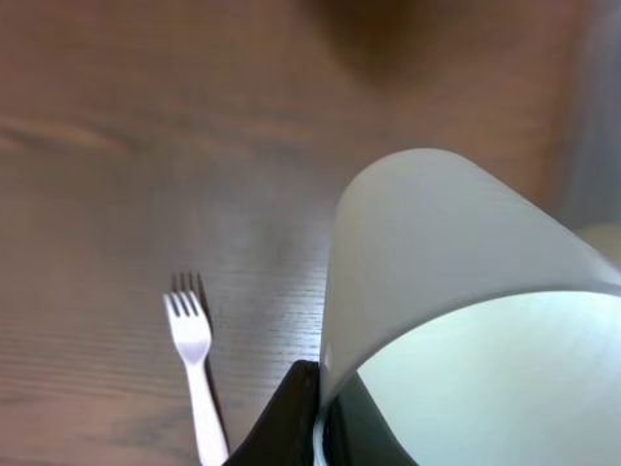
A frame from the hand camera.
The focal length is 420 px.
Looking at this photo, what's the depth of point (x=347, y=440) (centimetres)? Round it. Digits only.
6
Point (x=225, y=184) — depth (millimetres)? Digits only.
250
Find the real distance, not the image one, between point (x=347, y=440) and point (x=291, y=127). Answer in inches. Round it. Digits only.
8
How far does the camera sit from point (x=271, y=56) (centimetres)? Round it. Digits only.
22
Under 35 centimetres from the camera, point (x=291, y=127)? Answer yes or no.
Yes.
